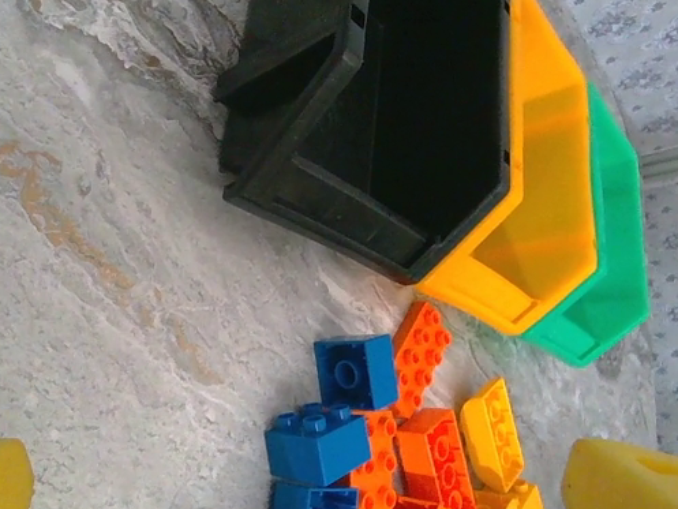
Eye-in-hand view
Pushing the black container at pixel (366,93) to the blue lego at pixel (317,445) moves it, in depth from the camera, closer
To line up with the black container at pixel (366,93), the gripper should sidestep right.
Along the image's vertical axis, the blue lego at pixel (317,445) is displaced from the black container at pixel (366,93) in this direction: down.
